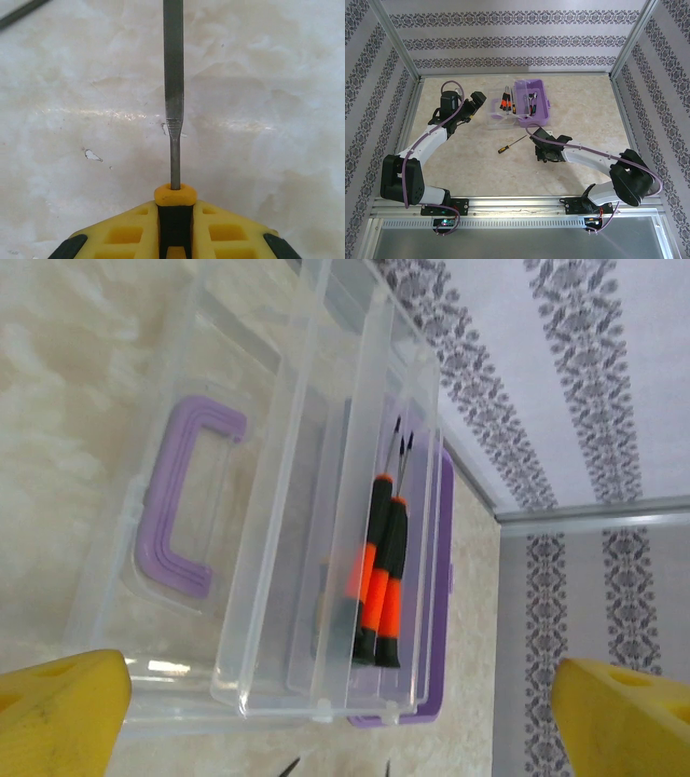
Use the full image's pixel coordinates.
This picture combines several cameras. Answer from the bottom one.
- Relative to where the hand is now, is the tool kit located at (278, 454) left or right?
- Left
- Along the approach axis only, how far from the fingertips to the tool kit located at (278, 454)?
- Around 3.8 in
